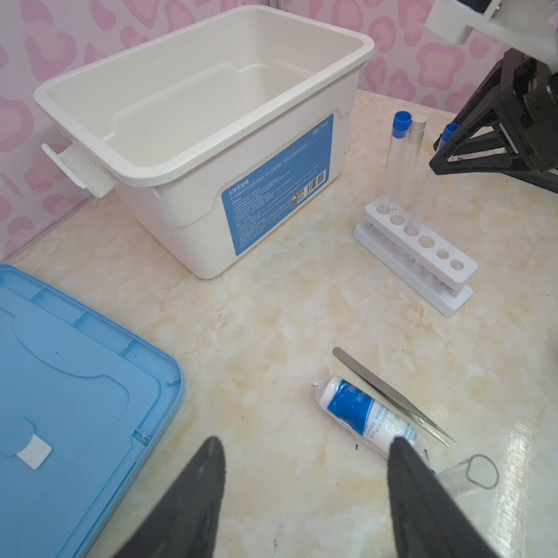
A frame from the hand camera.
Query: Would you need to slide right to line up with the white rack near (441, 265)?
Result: yes
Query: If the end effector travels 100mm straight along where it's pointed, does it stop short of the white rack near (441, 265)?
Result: yes
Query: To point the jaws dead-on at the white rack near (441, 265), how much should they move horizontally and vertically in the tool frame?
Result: right: 153mm and down: 59mm
